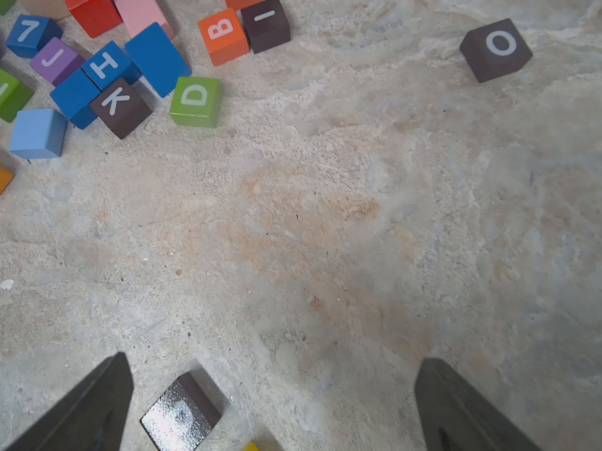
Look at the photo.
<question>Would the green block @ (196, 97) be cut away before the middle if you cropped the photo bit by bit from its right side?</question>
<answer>No</answer>
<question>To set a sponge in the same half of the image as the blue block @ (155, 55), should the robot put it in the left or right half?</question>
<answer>Left</answer>
